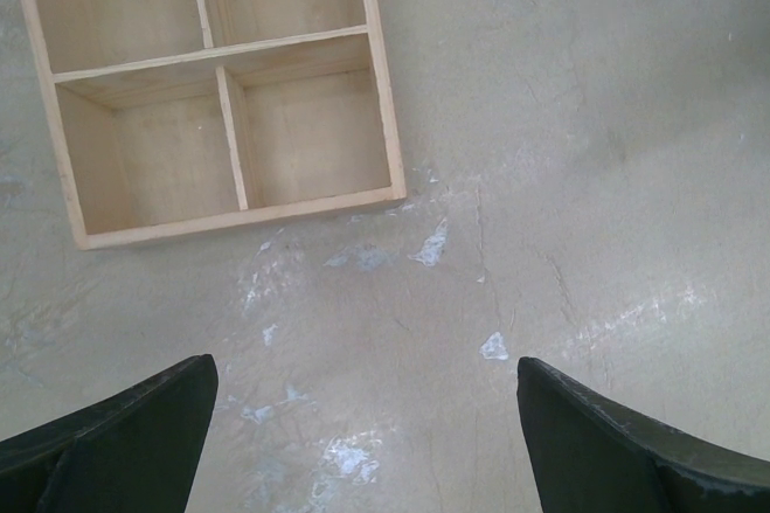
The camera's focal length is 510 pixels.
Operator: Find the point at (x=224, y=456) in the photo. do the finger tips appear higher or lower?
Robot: Higher.
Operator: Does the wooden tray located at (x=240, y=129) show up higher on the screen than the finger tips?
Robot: Yes.
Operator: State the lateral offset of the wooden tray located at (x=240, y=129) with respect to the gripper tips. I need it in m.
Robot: 0.071 metres to the left.
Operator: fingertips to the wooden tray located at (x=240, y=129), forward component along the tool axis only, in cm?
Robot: Approximately 15.3 centimetres.
